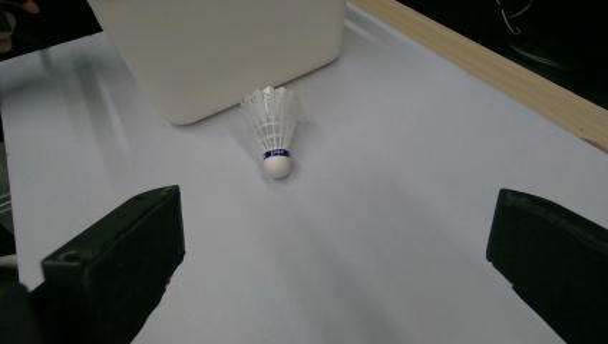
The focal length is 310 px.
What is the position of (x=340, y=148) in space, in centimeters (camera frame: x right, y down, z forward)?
(3.8, -2.4, 32.2)

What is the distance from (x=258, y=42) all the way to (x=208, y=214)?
17.9cm

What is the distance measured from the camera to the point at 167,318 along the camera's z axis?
9.06 inches

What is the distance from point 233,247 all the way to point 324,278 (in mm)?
81

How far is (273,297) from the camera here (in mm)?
235

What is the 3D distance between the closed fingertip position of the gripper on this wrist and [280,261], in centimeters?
15.7

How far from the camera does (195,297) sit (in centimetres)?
23.8

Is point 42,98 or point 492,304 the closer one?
point 492,304

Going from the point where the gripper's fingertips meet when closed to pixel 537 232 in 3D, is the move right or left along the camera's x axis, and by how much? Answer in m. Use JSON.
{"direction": "right", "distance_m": 0.046}

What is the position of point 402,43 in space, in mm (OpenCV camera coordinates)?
(137, -178, 430)

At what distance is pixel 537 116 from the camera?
1.094 feet

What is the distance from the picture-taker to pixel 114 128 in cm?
35.8

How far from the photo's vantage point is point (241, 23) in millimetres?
292

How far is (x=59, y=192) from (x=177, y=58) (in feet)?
0.586

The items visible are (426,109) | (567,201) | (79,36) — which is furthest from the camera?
(79,36)

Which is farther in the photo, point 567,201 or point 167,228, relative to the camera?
point 567,201

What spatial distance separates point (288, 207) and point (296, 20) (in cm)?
19.4

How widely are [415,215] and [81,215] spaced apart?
305mm

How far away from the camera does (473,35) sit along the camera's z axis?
1433 mm

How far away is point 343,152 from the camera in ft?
1.043

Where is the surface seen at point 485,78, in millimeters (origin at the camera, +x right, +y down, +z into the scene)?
(241, -124, 410)

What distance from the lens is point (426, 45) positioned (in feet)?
1.520

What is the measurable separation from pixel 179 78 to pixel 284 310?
230 millimetres

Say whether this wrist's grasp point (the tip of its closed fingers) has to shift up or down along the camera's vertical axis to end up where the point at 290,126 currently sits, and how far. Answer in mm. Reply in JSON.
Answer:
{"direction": "up", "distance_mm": 50}

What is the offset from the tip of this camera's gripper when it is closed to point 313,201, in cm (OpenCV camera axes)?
(0.0, 2.0, 17.3)

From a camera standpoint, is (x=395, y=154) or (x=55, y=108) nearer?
(x=395, y=154)

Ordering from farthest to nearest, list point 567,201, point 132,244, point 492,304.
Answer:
point 567,201 → point 492,304 → point 132,244
